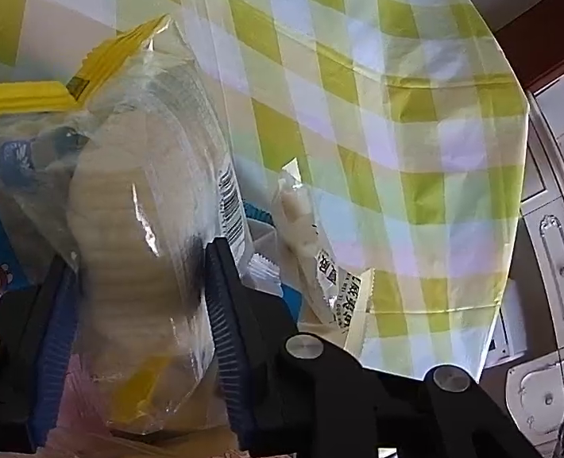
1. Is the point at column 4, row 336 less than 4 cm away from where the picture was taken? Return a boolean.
false
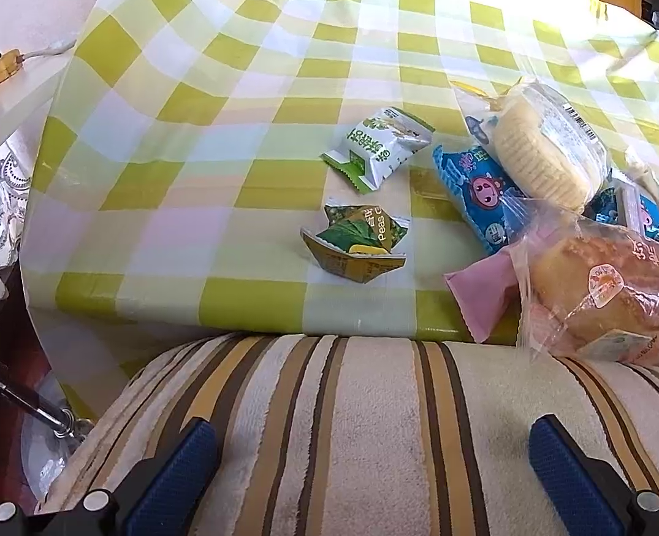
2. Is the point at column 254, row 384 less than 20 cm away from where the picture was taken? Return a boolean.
true
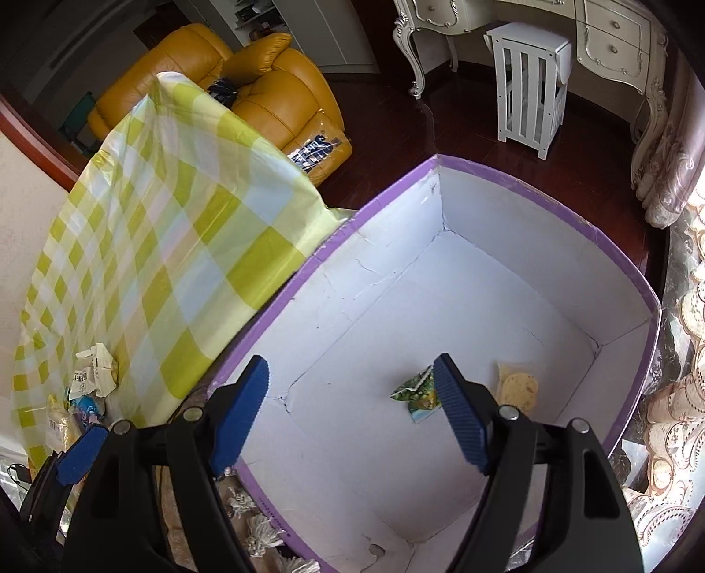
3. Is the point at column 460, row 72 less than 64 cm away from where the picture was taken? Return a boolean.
false
